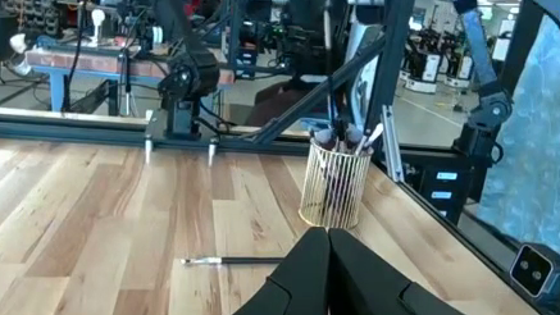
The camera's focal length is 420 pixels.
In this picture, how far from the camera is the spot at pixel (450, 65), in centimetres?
about 341.4 cm
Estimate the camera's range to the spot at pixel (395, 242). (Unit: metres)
about 0.505 m
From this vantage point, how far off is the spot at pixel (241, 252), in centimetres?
about 44.5 cm
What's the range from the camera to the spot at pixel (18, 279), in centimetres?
about 36.1 cm
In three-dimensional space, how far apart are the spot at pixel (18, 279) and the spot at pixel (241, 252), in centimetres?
about 20.4 cm
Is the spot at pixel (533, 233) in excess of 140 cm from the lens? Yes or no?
yes
